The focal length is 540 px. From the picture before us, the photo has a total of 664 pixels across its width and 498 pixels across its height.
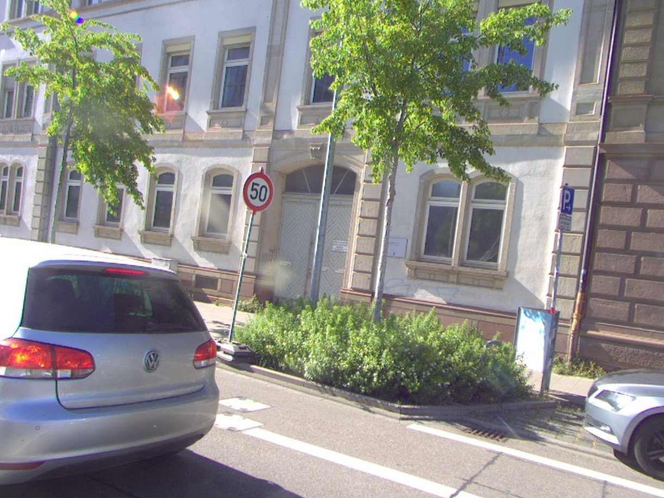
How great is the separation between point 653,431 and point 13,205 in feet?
75.4

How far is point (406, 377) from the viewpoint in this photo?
22.9 feet

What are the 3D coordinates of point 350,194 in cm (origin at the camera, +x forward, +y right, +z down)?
(1417, 50, -137)

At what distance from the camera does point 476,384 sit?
23.5ft

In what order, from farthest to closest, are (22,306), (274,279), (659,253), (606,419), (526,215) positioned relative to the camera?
(274,279) > (526,215) > (659,253) > (606,419) > (22,306)

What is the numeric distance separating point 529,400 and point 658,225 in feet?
14.7

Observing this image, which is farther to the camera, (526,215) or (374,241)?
(374,241)

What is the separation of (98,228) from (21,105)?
279 inches

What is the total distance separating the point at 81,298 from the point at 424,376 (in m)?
4.95

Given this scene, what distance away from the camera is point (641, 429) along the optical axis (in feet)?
18.3

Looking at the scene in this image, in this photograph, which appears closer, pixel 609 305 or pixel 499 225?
pixel 609 305

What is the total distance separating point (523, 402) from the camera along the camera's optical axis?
768 centimetres

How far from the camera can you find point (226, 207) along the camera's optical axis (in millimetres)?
16030

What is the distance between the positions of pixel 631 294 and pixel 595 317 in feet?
2.48

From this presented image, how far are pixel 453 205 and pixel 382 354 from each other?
601 cm

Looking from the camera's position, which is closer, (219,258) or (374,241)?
(374,241)

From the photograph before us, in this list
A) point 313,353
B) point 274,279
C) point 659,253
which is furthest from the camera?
point 274,279

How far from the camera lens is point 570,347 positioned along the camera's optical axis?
34.1ft

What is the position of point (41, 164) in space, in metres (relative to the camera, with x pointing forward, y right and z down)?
(20.26, -10.78, -3.02)

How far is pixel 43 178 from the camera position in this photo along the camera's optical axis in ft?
65.9

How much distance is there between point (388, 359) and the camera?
6922 millimetres

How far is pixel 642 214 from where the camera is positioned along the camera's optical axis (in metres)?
10.1

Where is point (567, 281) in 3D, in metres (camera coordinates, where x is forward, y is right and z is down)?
(10.65, 4.70, 0.62)
